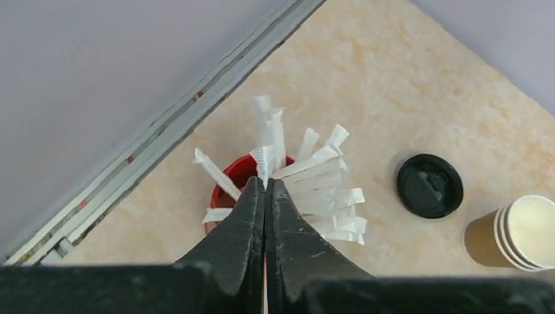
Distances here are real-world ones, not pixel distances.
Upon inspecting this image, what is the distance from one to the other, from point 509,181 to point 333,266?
0.703 metres

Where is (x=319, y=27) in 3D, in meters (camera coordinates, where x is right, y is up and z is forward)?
(0.068, 0.211, 0.706)

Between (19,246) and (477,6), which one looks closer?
(19,246)

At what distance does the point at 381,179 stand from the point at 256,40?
0.962 feet

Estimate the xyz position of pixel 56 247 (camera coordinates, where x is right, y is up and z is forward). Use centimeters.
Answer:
(-27.4, -11.2, 54.4)

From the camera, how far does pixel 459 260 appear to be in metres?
0.631

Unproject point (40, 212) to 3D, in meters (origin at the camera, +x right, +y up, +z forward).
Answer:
(-0.292, -0.068, 0.537)

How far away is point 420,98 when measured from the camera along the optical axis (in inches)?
27.70

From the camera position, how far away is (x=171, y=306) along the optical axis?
0.106 ft

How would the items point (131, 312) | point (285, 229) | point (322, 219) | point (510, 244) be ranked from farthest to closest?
point (510, 244) > point (322, 219) > point (285, 229) > point (131, 312)

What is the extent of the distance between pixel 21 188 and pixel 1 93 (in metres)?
0.165

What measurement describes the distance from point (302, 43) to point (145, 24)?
12.56 inches

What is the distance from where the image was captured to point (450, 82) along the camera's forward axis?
72.6 centimetres

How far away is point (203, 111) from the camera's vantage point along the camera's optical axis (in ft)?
2.109

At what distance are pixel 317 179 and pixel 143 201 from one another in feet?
0.872

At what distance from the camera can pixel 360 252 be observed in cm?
60.4

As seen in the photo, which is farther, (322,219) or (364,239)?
(364,239)

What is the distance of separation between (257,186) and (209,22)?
0.460 meters

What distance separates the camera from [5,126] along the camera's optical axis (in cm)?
35.7

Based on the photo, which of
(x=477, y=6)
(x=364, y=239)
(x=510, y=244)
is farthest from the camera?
(x=477, y=6)

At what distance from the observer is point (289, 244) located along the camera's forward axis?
9.0 centimetres

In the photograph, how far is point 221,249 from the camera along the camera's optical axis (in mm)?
85
